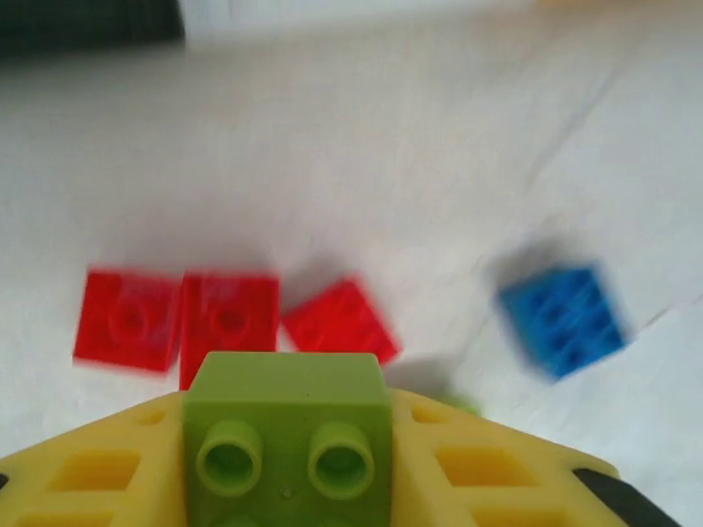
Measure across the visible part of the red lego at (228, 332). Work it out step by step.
Real span ≈ 3.1 cm
Edges: (183, 331), (276, 334)
Apparent span = sqrt((276 - 183)^2 + (334 - 331)^2) = 93 px
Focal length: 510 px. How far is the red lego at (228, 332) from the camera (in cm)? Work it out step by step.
Distance from the camera = focal length * real span / apparent span = 510 * 3.1 / 93 = 17.0 cm
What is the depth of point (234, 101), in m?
0.194
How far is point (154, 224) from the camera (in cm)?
19.1
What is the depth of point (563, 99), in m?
0.198
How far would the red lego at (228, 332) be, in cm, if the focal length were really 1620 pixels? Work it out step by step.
Distance from the camera = focal length * real span / apparent span = 1620 * 3.1 / 93 = 54.0 cm
